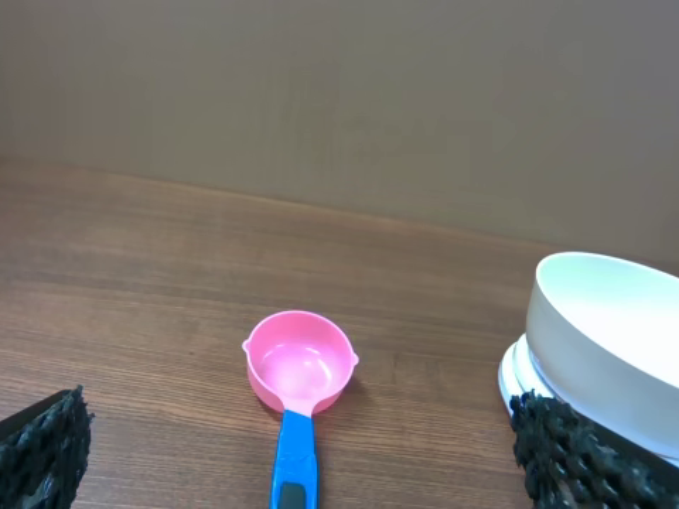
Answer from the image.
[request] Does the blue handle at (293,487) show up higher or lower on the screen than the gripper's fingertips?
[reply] Lower
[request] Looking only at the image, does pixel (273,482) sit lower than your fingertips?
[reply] Yes
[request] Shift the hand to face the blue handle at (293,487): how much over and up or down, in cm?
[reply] Left: 1.0 centimeters, then down: 14.8 centimeters
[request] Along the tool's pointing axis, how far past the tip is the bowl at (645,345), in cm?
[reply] 22.6 centimeters
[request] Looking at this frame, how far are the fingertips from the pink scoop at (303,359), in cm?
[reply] 25.3 centimeters
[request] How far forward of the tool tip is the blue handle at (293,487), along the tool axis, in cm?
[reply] 9.5 centimeters
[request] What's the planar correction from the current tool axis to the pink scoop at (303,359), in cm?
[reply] Left: 0.6 centimeters, then down: 14.9 centimeters
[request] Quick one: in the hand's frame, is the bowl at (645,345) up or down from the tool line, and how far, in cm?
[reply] Down: 15.3 centimeters
